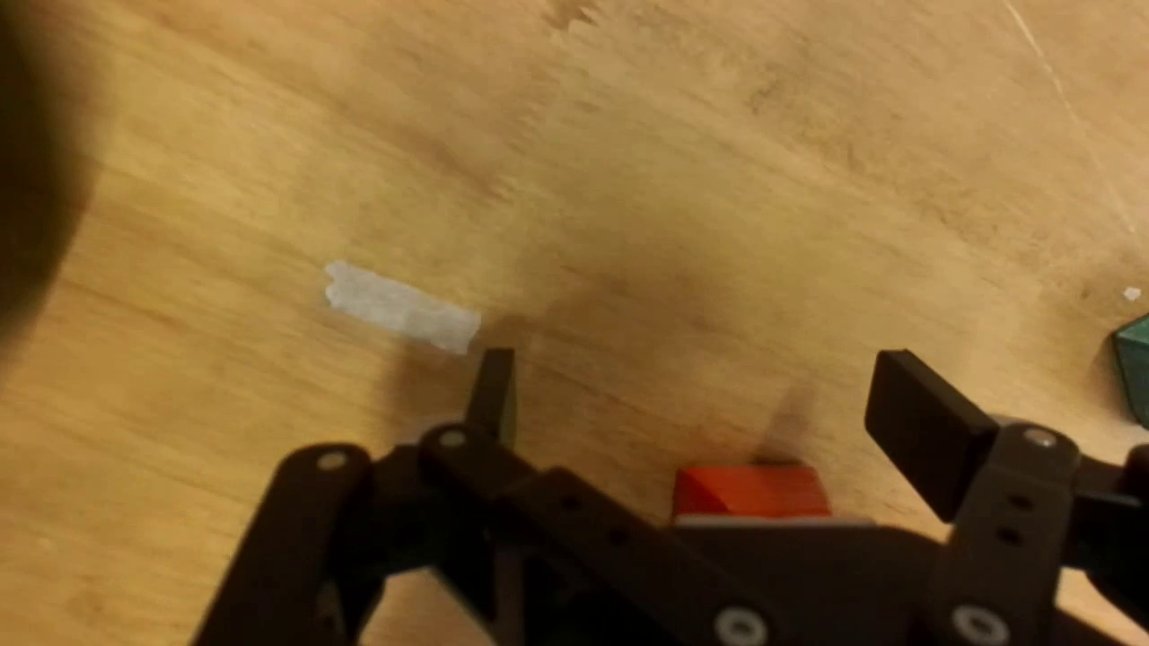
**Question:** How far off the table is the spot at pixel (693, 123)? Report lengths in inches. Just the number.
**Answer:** 0.0

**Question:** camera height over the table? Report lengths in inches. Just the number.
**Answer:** 6.8

